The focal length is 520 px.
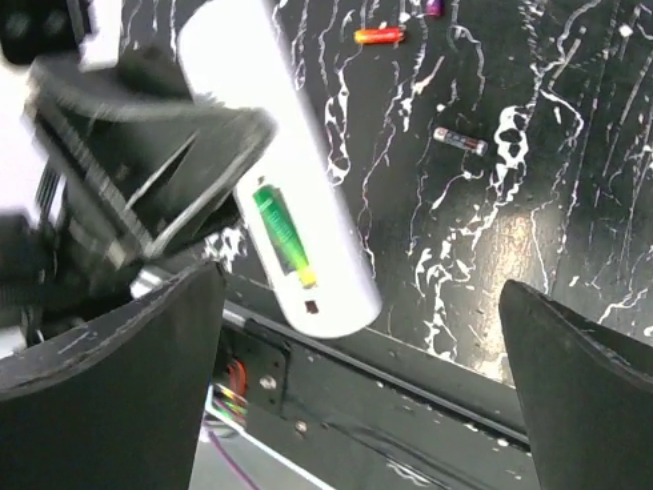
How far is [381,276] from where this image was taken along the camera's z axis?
0.45 m

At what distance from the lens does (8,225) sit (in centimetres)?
28.2

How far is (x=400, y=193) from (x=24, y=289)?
0.892 feet

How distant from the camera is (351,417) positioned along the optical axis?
0.48 meters

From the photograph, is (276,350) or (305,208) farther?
(276,350)

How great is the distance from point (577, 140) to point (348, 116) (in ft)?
0.65

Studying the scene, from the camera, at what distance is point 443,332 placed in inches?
16.39

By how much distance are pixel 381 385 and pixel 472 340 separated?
0.326 feet

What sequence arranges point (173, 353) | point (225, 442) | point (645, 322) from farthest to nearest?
point (225, 442)
point (645, 322)
point (173, 353)

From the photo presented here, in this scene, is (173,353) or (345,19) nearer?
(173,353)

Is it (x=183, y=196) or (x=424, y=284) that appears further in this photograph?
(x=424, y=284)

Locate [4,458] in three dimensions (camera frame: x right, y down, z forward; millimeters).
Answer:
(-38, 25, 65)

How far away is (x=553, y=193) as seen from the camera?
1.150ft

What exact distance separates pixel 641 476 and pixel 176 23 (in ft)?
2.10

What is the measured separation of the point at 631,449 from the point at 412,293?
35.7cm

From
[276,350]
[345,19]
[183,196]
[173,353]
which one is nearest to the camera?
[173,353]

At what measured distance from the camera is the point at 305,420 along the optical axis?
51.5 centimetres

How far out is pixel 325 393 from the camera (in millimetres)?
498

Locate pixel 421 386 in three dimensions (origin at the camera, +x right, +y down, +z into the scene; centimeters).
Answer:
(8.0, 11.9, 43.7)

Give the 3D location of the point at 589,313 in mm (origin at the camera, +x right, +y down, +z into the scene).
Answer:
(179, 47, 343)

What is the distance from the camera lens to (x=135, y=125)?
22.9cm

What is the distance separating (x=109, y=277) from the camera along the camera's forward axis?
0.31m

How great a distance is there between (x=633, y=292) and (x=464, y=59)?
0.20 m
